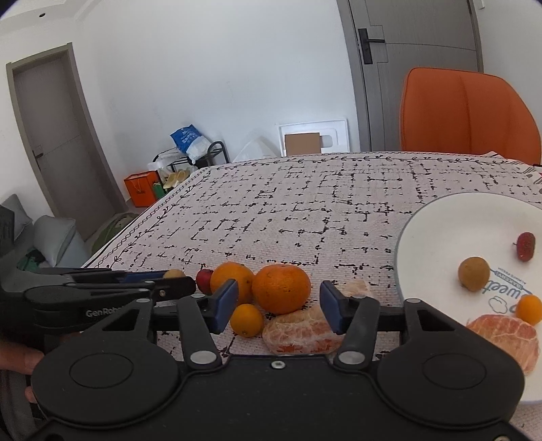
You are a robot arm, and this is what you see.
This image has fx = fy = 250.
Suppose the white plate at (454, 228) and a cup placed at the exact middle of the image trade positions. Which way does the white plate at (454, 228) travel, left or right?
left

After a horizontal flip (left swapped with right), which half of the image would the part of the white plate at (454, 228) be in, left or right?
left

